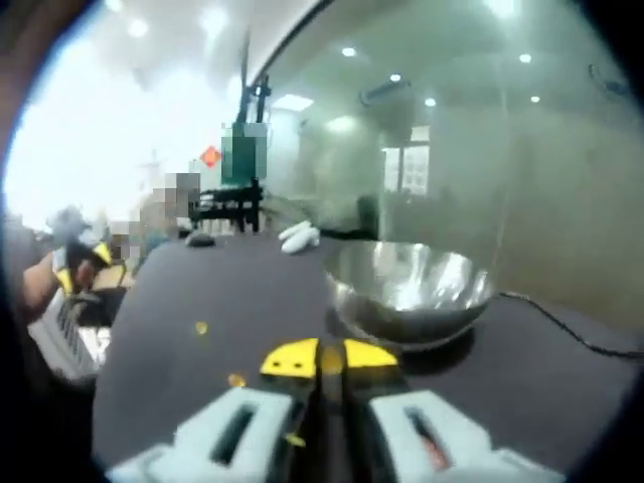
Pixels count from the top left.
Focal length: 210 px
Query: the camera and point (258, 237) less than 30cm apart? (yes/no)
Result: No
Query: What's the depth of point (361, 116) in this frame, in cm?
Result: Approx. 68.8cm
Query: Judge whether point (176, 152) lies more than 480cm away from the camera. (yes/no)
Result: No
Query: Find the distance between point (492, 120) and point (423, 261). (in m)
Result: Approx. 0.406m
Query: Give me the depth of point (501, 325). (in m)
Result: Approx. 0.229m
